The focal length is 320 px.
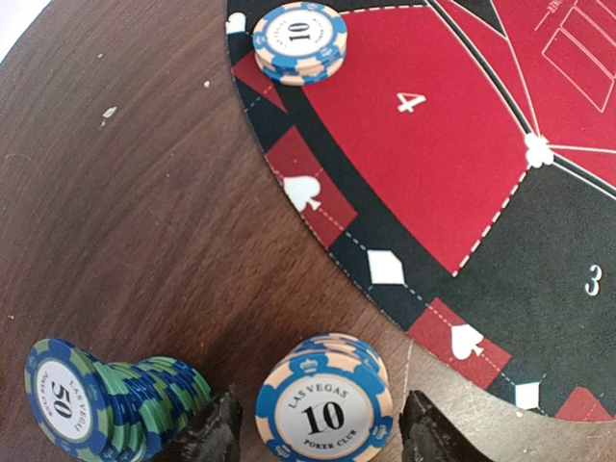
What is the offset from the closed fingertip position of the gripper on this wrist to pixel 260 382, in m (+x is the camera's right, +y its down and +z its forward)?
(-0.023, 0.001, 0.022)

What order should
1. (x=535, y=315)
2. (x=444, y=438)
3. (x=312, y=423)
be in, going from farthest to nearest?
(x=535, y=315) > (x=312, y=423) > (x=444, y=438)

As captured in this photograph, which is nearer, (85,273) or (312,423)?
(312,423)

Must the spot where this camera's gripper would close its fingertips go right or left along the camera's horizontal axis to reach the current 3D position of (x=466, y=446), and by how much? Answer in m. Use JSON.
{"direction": "right", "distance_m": 0.033}

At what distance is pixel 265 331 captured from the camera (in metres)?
0.117

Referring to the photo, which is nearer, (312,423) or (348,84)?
(312,423)

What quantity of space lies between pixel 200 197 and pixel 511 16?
0.607 feet

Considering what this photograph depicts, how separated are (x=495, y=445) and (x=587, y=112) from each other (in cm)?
16.6

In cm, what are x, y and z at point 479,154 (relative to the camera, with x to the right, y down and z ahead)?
(6.6, -3.5, 11.8)

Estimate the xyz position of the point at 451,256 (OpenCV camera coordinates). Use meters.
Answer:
(0.050, 0.006, 0.114)

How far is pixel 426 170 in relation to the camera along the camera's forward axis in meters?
0.118

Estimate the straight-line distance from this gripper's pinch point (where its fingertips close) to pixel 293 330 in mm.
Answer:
32

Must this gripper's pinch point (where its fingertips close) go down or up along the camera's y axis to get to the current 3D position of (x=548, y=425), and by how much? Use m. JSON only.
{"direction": "down", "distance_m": 0.031}

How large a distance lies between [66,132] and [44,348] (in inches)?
4.82

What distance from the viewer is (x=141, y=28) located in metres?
0.138

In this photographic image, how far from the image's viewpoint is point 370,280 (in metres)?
0.114

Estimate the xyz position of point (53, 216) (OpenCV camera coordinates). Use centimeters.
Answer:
(-13.5, -1.3, 12.8)

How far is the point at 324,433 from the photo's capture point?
0.270ft

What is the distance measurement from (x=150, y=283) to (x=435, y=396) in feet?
0.403

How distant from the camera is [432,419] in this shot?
0.072m

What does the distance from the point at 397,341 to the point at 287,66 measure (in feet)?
0.374

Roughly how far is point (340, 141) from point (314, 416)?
0.097 metres

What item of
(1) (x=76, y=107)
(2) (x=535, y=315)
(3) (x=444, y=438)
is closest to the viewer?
(3) (x=444, y=438)

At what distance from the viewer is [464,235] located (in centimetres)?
11.4

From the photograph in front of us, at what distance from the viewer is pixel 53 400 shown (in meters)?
0.070

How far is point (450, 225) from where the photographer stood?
11.5 cm

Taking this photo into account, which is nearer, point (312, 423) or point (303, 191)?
point (312, 423)
